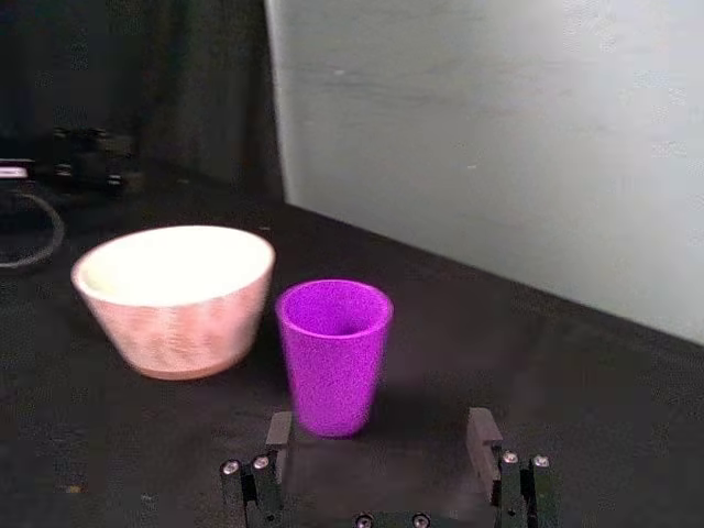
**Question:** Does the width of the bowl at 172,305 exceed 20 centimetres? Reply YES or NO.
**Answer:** NO

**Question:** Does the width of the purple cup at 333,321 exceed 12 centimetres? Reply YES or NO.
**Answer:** NO

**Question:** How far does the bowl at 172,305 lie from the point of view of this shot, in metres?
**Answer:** Around 0.255 metres

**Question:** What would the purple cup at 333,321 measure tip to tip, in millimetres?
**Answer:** Around 98 millimetres

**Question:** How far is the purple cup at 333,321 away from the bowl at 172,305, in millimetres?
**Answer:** Around 103 millimetres

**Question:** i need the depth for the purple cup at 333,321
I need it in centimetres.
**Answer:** Around 29.5 centimetres

